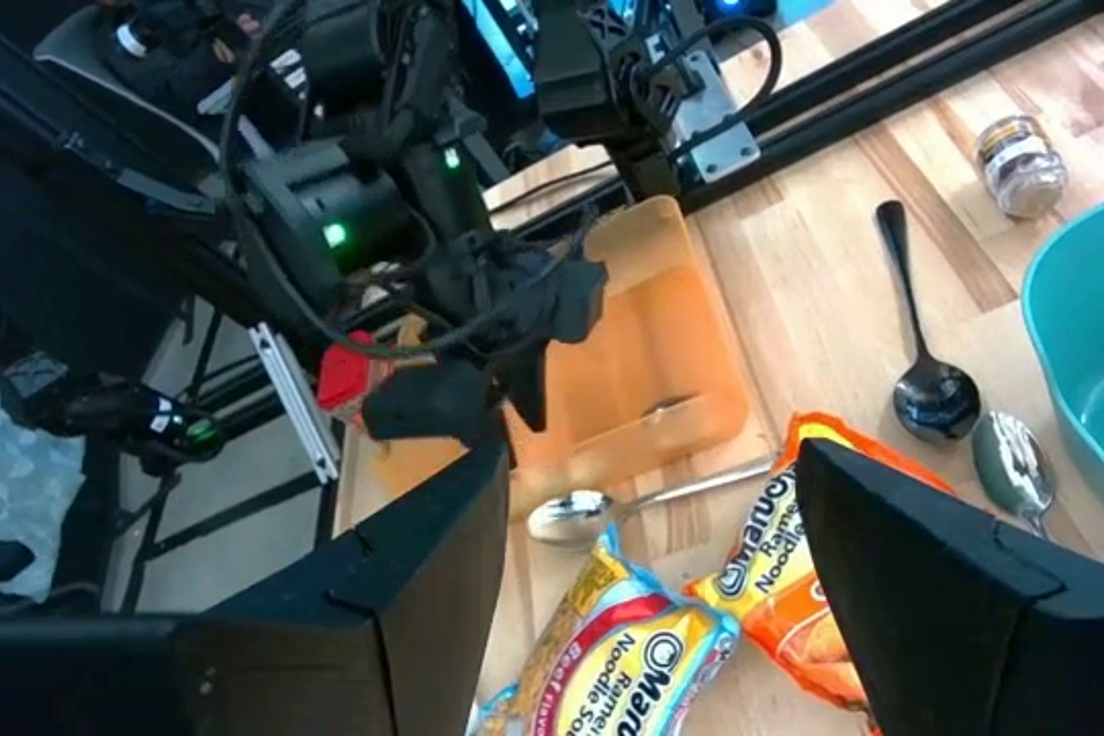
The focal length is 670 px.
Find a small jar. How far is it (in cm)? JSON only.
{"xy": [1023, 170], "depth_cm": 40.1}
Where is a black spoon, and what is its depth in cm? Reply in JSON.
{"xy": [937, 395], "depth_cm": 37.0}
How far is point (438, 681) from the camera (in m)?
0.075
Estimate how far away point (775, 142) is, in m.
0.547
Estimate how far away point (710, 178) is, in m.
0.551
